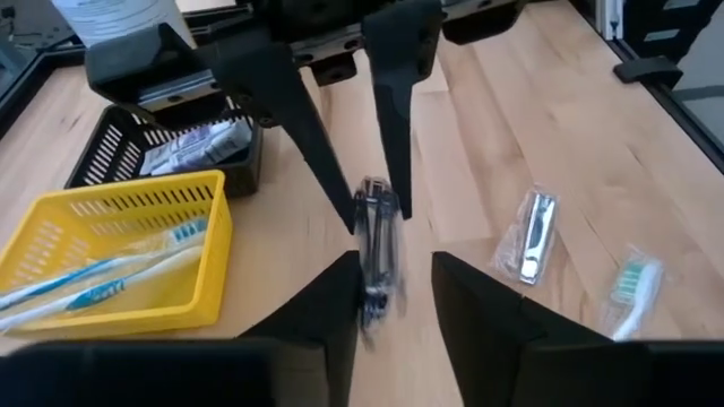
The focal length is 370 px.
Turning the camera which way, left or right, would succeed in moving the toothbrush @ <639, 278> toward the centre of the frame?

right

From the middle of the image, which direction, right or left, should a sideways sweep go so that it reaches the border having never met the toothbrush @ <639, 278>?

left

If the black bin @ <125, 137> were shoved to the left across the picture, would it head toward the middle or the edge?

the edge

